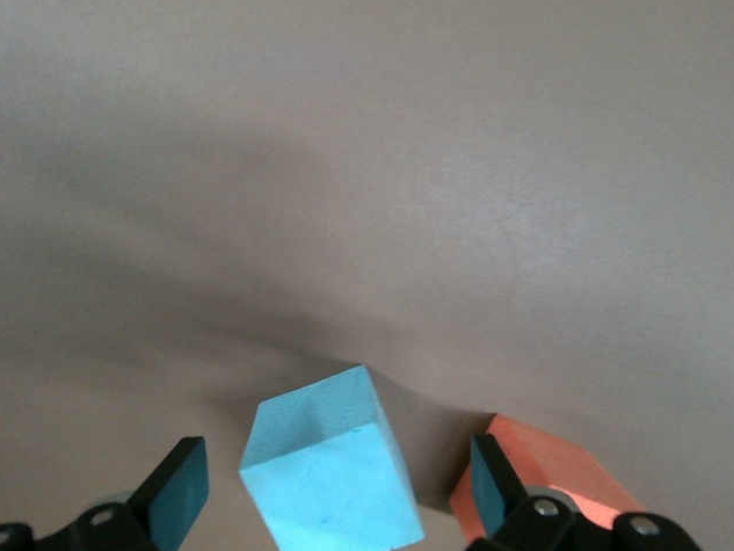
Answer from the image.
### In three-dimensional space, how far apart are the orange block at x=542, y=475 and the tilted light blue block at x=331, y=472 (centimetres)? Tell me briefly.
9.3 centimetres

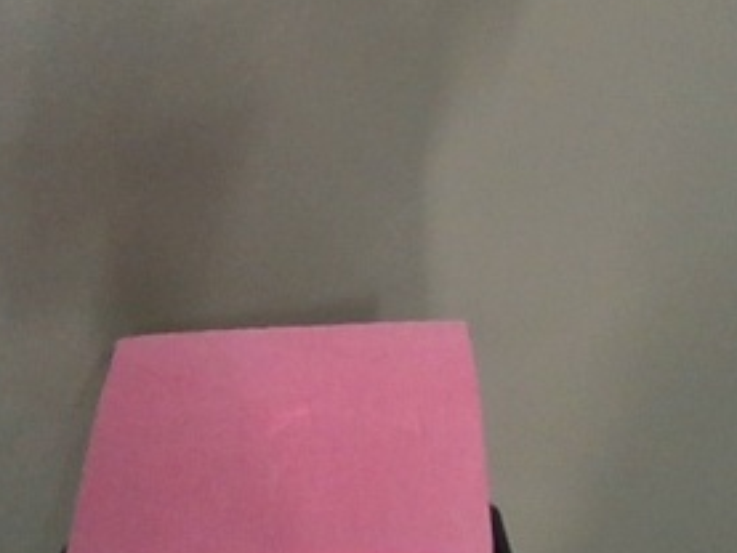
### In three-dimensional space, how far apart are pixel x=544, y=479 and the red-pink foam cube at x=280, y=450 (centimetres)? Tell me briefly.
14.6 centimetres

